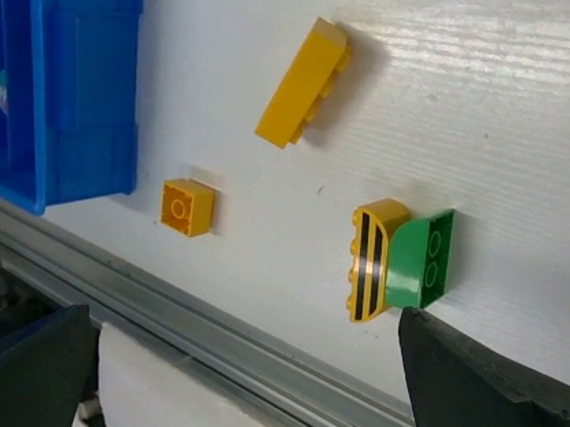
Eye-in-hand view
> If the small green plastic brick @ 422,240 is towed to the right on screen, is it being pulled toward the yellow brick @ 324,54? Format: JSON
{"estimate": "no"}
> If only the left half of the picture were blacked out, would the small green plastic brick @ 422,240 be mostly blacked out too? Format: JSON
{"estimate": "no"}
